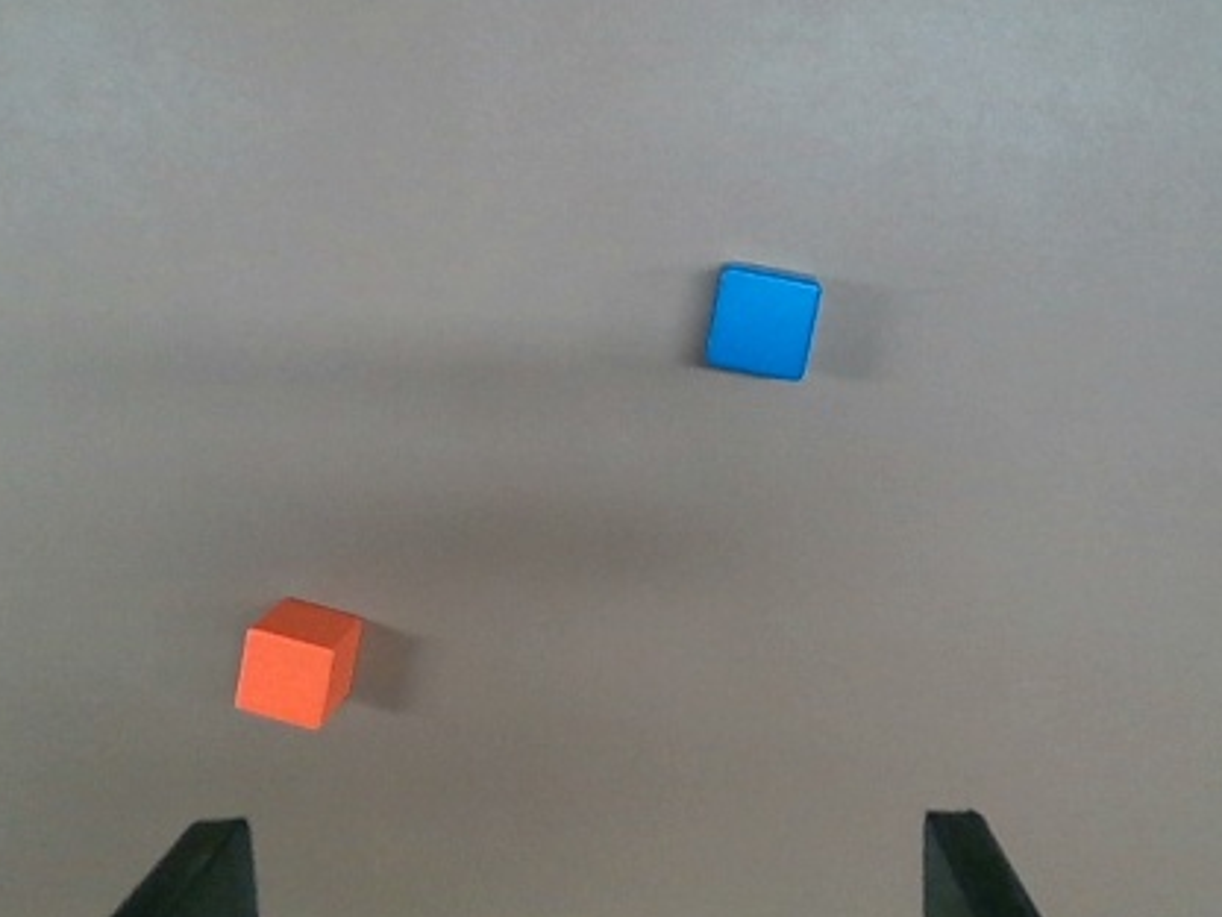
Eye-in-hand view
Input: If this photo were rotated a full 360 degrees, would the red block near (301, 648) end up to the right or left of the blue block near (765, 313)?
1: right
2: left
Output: 2
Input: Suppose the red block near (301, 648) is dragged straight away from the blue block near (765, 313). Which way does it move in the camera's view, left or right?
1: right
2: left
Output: 2
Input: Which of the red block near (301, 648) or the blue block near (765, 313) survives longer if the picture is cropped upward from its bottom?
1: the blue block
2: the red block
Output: 1
